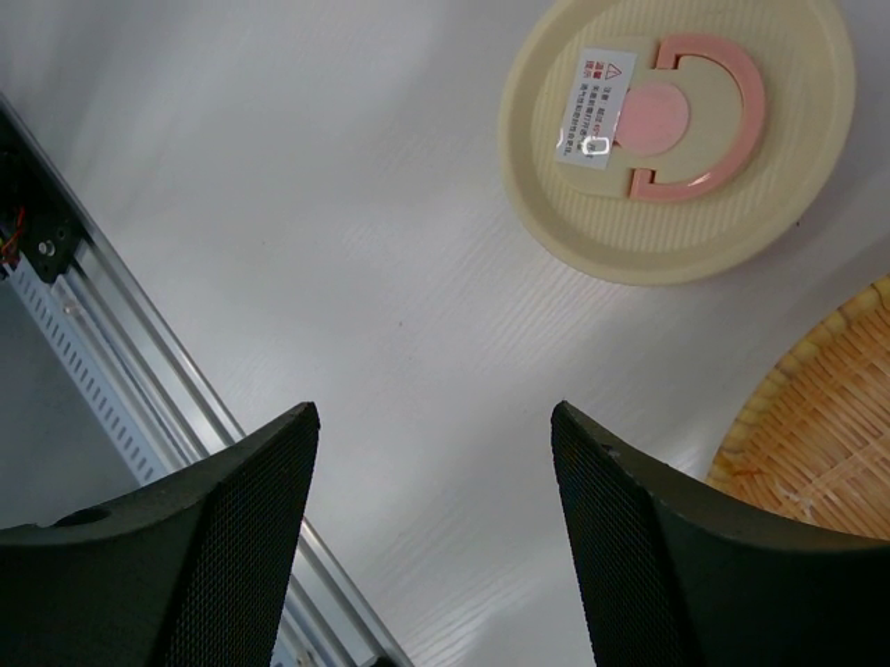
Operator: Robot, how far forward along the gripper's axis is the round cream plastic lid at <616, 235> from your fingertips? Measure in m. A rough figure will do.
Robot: Approximately 0.08 m
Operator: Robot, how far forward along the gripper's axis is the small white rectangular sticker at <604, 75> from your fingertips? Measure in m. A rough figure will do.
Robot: Approximately 0.11 m
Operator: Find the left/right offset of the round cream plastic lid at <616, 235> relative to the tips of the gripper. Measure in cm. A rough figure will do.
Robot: Right: 7 cm
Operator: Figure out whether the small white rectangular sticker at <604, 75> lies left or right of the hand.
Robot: Right
